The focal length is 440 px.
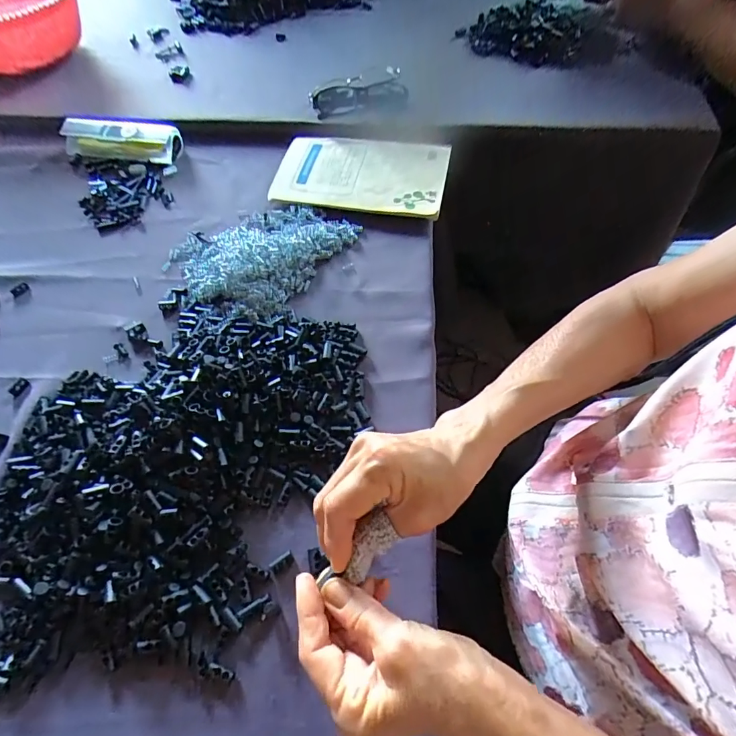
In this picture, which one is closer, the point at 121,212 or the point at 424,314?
the point at 424,314

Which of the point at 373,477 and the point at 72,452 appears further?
the point at 72,452

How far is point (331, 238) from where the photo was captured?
0.504 metres

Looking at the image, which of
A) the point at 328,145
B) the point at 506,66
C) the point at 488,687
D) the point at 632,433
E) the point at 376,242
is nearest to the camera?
the point at 488,687

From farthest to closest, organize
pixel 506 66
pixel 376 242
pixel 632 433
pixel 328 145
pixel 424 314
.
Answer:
1. pixel 506 66
2. pixel 328 145
3. pixel 376 242
4. pixel 424 314
5. pixel 632 433

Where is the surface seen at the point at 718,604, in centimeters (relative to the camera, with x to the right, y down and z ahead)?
(17.3, 11.7, 21.8)

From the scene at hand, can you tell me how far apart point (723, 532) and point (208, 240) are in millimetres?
525

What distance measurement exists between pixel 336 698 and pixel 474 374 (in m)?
0.899

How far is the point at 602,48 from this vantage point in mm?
677

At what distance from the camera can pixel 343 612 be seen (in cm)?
24.8

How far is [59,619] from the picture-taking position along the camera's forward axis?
314 millimetres

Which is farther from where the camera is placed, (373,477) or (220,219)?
(220,219)

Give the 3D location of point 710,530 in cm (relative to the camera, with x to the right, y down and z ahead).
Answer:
(17.4, 8.2, 22.3)

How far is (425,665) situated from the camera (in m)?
0.215

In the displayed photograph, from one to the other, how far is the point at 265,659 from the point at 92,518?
6.50 inches

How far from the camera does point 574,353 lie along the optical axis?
1.088 feet

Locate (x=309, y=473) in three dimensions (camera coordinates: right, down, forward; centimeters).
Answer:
(-4.9, 8.8, 36.7)

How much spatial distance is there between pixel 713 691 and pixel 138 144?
767 mm

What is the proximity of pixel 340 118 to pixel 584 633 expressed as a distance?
25.56 inches

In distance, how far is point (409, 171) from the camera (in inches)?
21.80

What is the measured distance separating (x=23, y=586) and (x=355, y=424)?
27.5cm

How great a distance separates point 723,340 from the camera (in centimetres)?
26.1

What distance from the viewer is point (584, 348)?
0.334m
